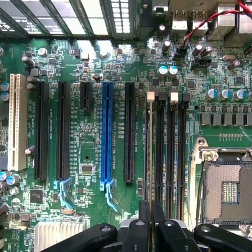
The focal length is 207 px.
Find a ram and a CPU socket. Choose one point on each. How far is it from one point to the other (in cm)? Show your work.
Ram: at (148, 158), depth ≈ 19.4 cm
CPU socket: at (228, 183), depth ≈ 19.3 cm
Offset in the image plane ≈ 7.9 cm
Depth offset = 19.4 - 19.3 = 0.1 cm
Total distance = √(offset in the image plane² + depth offset²) = √(7.9² + 0.1²) = 7.9 cm
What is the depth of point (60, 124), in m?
0.192
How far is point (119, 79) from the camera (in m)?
0.197
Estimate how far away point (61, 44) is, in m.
0.197
